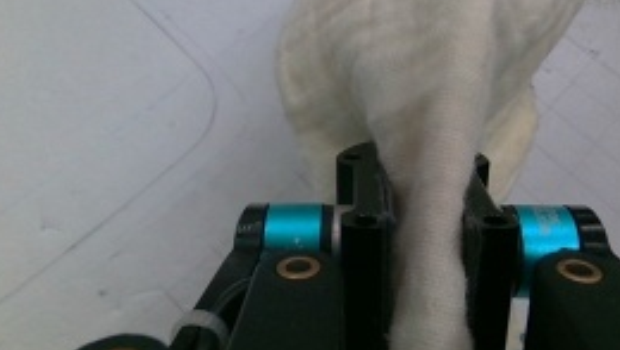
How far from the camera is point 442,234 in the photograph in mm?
87

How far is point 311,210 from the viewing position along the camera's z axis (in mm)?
88

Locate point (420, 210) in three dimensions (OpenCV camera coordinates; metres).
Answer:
(0.020, 0.006, 0.090)

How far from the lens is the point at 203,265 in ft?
0.569

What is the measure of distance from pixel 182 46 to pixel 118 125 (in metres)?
0.041

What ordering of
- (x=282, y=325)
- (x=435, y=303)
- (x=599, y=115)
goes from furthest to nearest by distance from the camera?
(x=599, y=115)
(x=435, y=303)
(x=282, y=325)

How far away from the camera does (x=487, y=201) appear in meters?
0.085

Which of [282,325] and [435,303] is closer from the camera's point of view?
[282,325]

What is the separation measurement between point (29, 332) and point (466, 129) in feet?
0.470

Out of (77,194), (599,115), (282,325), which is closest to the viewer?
(282,325)

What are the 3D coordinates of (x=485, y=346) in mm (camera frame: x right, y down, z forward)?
(28, 28, 82)

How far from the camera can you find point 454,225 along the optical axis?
87mm

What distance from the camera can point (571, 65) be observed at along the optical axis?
22.0 cm

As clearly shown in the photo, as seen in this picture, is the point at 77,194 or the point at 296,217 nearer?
the point at 296,217

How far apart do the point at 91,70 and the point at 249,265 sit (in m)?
0.150

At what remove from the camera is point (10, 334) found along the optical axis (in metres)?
0.162

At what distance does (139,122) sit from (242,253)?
126 mm

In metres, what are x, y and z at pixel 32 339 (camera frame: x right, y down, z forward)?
(-0.082, 0.049, 0.162)

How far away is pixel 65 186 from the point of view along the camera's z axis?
0.598 ft

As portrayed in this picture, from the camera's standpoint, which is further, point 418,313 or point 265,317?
point 418,313

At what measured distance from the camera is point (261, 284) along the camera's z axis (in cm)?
6.9

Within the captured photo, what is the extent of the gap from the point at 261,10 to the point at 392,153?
142 millimetres

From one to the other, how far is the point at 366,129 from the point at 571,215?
2.06 inches
